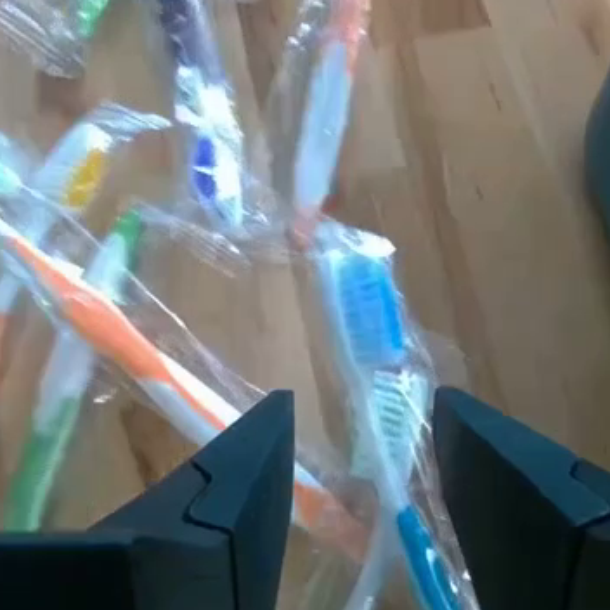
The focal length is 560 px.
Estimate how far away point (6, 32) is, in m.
0.197
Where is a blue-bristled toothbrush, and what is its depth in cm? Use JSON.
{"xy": [201, 92], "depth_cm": 18.4}
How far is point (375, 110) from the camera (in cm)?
18.7
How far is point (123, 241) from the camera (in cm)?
16.7
